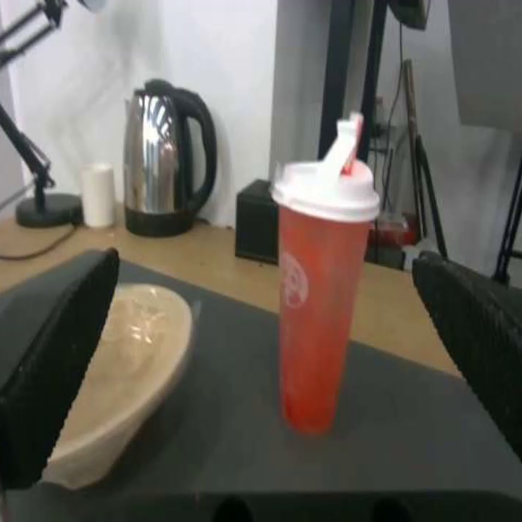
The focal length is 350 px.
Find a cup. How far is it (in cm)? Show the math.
Position in the image: (98, 196)
Endpoints: (81, 196), (114, 194)
Size in pixels = √((114 − 81)² + (196 − 194)²) = 33 px
Actual size ≈ 7.1 cm
Distance = focal length × actual size / size in pixels = 350 × 7.1 / 33 = 75.3 cm
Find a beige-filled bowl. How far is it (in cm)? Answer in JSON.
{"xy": [137, 365], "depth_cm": 37.3}
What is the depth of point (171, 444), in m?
0.33
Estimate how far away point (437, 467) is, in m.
0.32
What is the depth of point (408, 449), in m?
0.34
